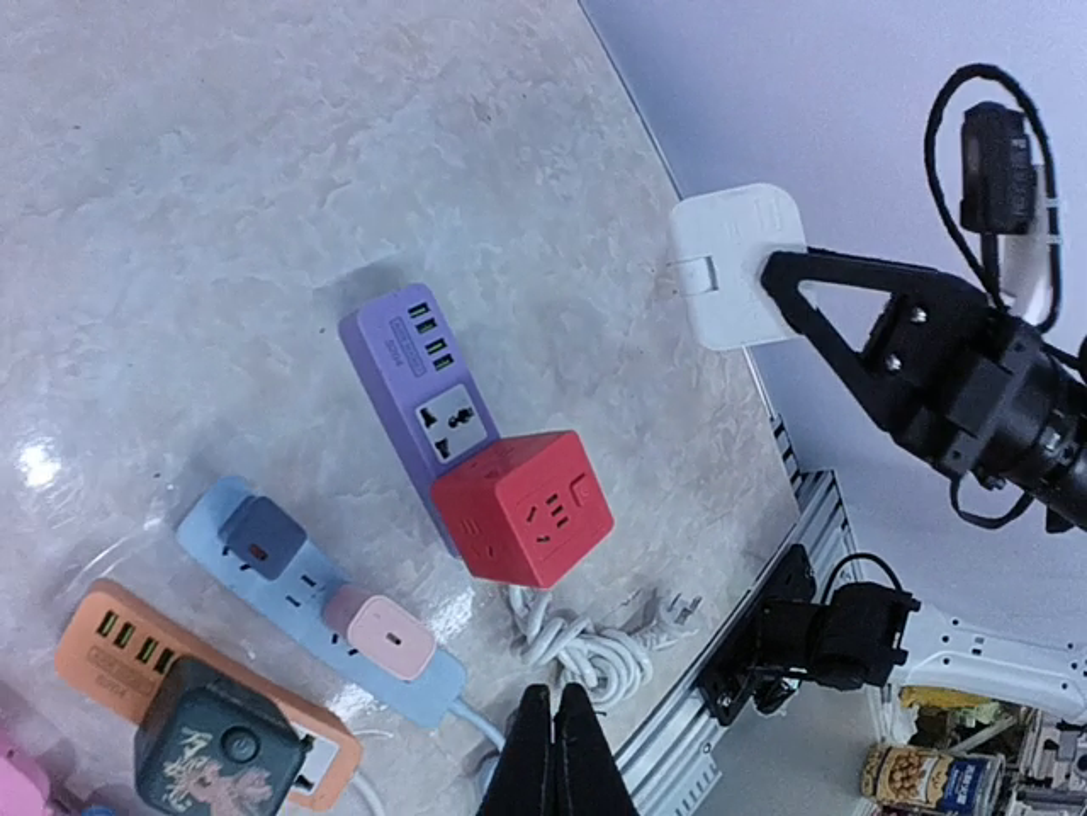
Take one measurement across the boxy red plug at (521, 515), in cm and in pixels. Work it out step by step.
True size ≈ 8.0 cm
Edge pixels: (457, 548), (595, 477)
Apparent size = √((595 - 457)² + (548 - 477)²) = 155 px
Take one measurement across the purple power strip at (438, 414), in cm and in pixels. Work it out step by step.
True size ≈ 5.6 cm
Edge pixels: (390, 439), (480, 394)
Apparent size = √((480 - 390)² + (439 - 394)²) = 101 px
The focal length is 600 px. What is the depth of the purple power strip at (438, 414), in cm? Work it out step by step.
Distance from the camera = focal length · true size / apparent size = 600 · 5.6 / 101 = 33.3 cm
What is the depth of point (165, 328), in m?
0.261
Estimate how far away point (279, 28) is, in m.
0.306
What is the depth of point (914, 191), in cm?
43.9
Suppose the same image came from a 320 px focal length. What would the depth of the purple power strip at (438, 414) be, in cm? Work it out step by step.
Distance from the camera = focal length · true size / apparent size = 320 · 5.6 / 101 = 17.7 cm
